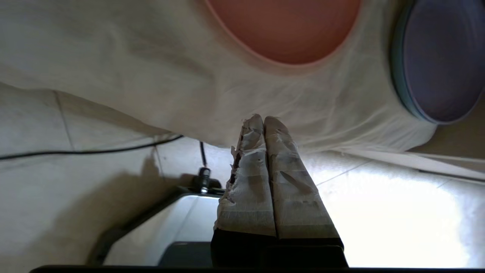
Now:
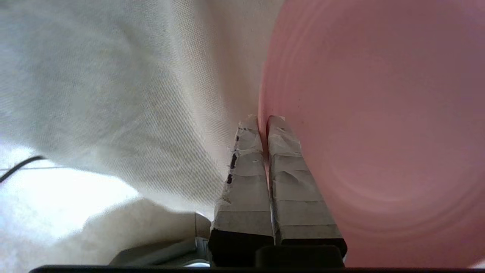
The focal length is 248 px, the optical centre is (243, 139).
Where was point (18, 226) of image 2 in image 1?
out of view
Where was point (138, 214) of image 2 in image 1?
[107, 194]
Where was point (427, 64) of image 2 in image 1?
out of view
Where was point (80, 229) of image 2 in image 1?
[47, 224]
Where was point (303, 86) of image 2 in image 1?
out of view
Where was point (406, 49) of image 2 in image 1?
out of view
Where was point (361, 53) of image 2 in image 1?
out of view
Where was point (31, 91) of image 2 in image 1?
out of view
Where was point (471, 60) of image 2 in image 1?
out of view
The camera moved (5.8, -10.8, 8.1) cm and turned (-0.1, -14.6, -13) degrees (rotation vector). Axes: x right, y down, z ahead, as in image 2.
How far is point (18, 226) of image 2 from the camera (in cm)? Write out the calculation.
In image 1: out of view, so can't triangulate
Depth by eye ≈ 54.6 cm
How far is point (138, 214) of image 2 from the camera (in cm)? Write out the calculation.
In image 1: (107, 194)
Lens distortion: small
Without the rotation = (107, 194) rotated by (0.1, 14.6, 13) degrees = (172, 166)
Parallax in y = 166 - 214 = -48 px
Pixels from centre = 166 - 139 = 27 px
Depth = (focal length · move down - pixels from centre · move ahead) / parallax = (248 · (-10.8) - 27 · 8.1) / (-48) = (-2678.4 - 218.7) / (-48) = -2897.1 / (-48) = 60.4 cm
